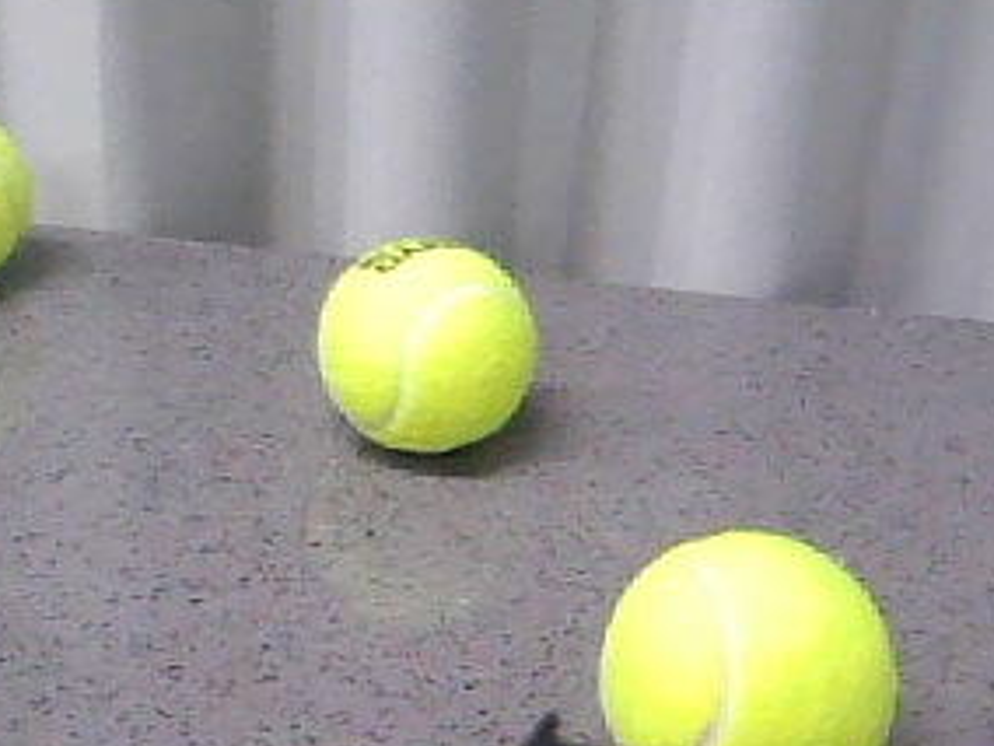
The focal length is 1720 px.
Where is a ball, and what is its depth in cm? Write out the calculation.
Location: (747, 674)
Opposite edges: (603, 709), (891, 651)
Size in pixels = sqrt((891 - 603)**2 + (709 - 651)**2) = 294 px
Real size ~ 6.6 cm
Depth = focal length * real size / size in pixels = 1720 * 6.6 / 294 = 38.6 cm
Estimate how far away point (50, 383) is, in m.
0.567
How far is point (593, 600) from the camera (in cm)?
48.0
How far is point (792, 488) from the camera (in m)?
0.548
